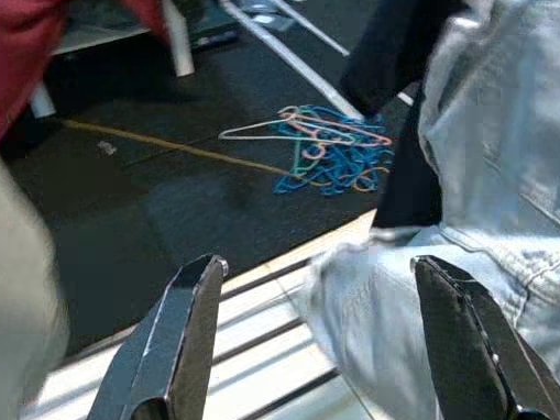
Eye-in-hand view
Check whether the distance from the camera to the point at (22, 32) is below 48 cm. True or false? false
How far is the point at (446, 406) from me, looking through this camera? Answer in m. Roughly 0.091 m from the viewpoint.
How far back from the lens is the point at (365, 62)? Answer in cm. Roughly 47.9 cm from the viewpoint.
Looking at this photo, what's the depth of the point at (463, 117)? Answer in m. That's 0.362 m.
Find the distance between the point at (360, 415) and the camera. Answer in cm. Close to 81.8 cm.
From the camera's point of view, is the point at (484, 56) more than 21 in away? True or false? false
